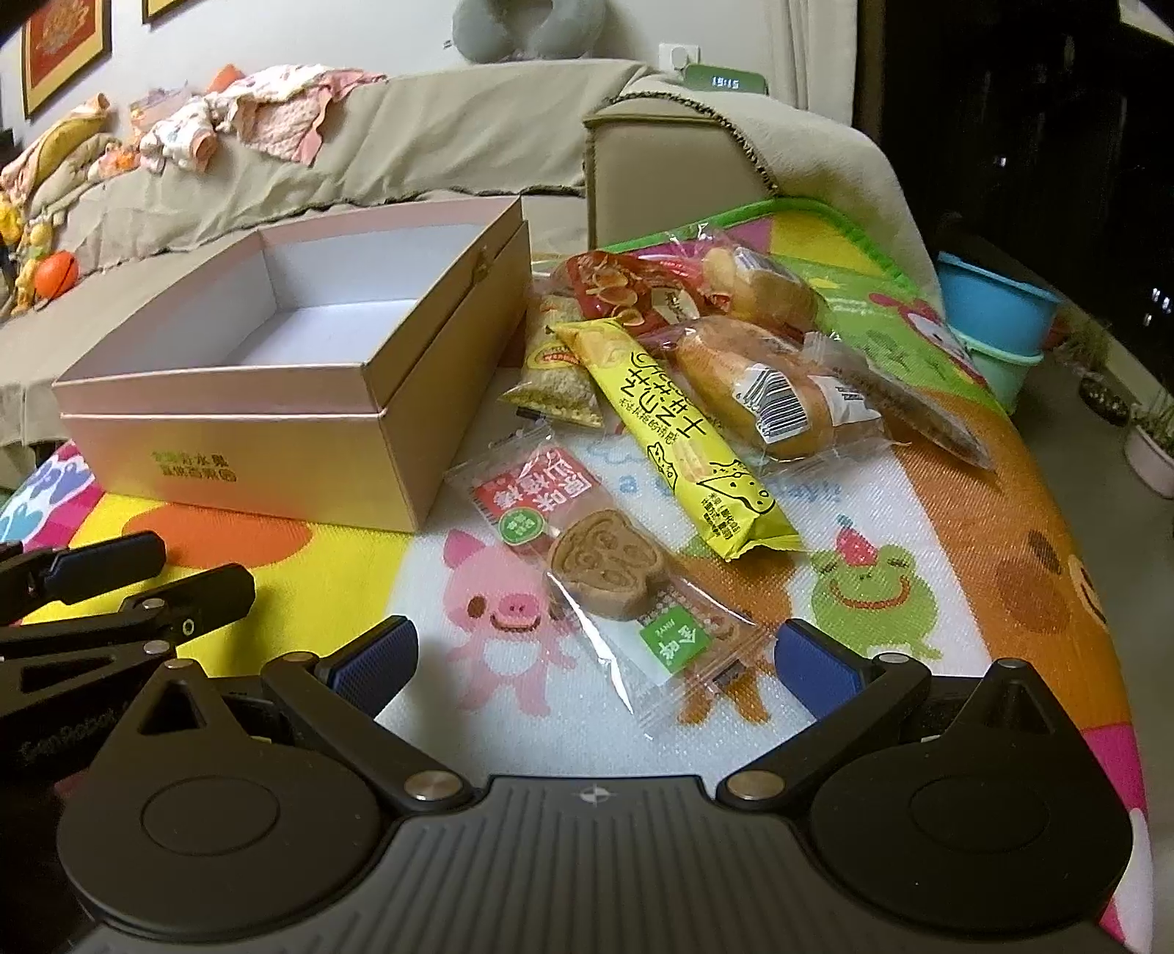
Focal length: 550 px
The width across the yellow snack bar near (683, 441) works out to 25 mm.
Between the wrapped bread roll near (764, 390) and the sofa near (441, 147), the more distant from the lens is the sofa.
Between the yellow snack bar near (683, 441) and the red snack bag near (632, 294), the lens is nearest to the yellow snack bar.
